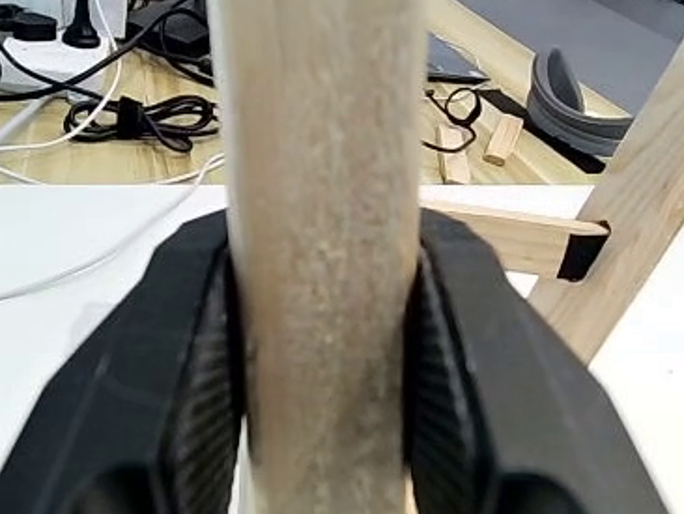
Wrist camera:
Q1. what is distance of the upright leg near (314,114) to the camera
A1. I'd say 6.4 cm.

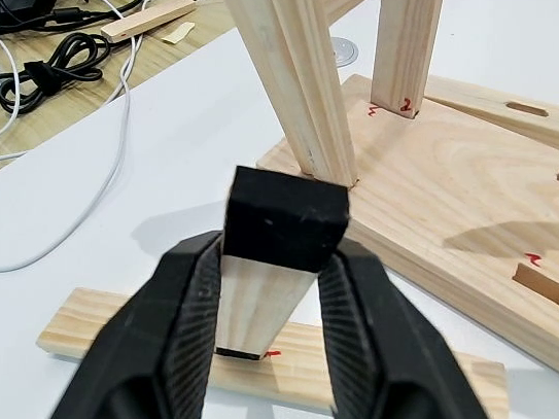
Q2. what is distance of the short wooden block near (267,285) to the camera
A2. I'd say 9.7 cm.

